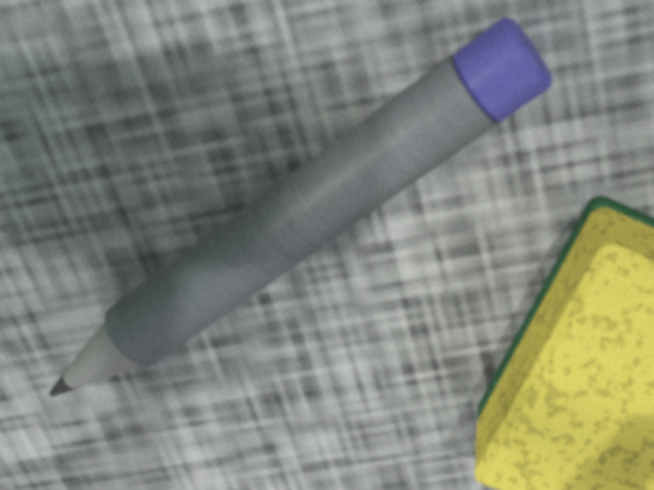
For this image, determine the depth of the marker @ 317,202. -> approx. 203mm
Which of these two is further from the camera: point 122,221, point 564,331? -> point 122,221
Are the camera and point 642,218 separated by more than 90mm? -> yes
Distance from the marker @ 317,202 to point 169,372? -> approx. 69mm
In this image, which is closer: point 324,195 or point 169,372? -> point 324,195
